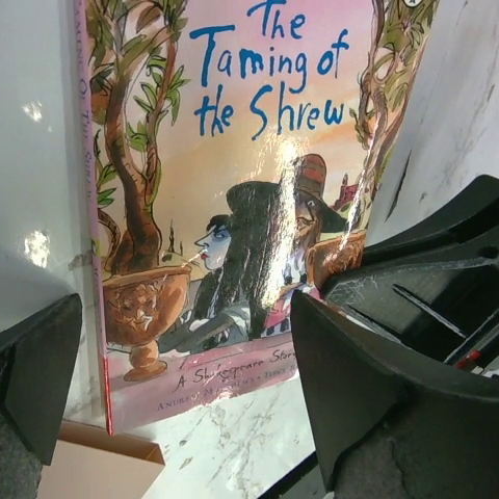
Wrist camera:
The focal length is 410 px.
[INFO] the pinkish-purple book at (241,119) approach depth from the jaw tips: 44 millimetres
[INFO] side offset from the fingertips to the pinkish-purple book: 20 millimetres right
